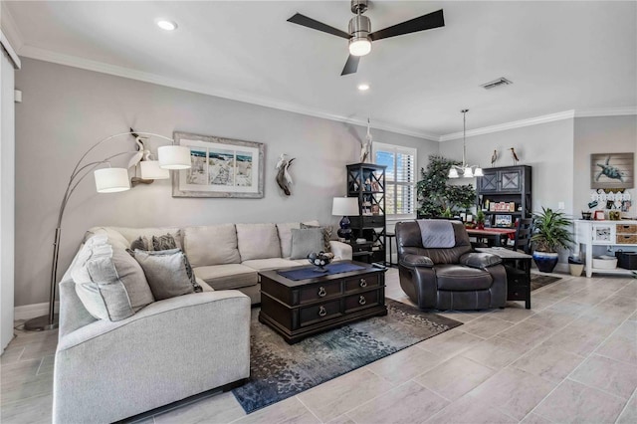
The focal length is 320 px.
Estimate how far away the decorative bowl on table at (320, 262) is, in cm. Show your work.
Endpoints: (307, 257), (333, 257)
Actual size ≈ 26.4 cm
Size in the image = 333 − 307 = 26 px
Depth = focal length × actual size ÷ size in the image = 320 × 26.4 ÷ 26 = 324.9 cm
